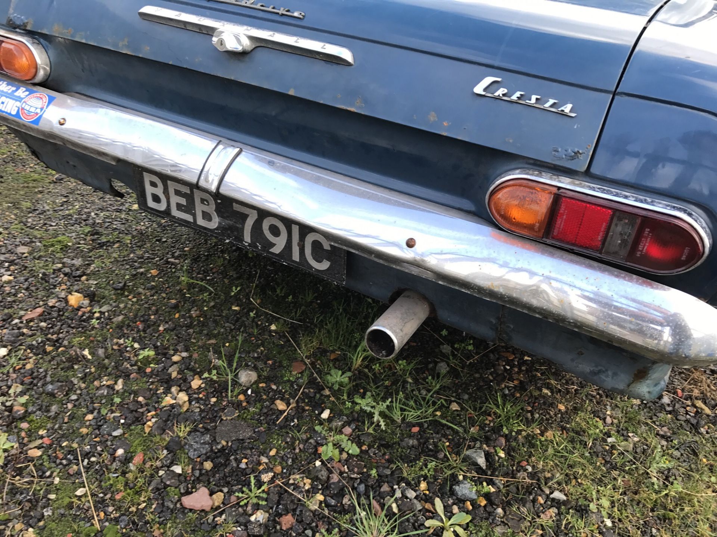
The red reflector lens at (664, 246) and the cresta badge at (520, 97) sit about 303 mm from each other.
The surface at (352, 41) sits 1139 mm from the camera.
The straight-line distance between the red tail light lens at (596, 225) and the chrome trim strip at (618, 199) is 51 mm.
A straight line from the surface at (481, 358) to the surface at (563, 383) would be 188 mm long.
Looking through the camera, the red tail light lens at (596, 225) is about 1014 mm away.
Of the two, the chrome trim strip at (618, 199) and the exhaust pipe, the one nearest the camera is the chrome trim strip.
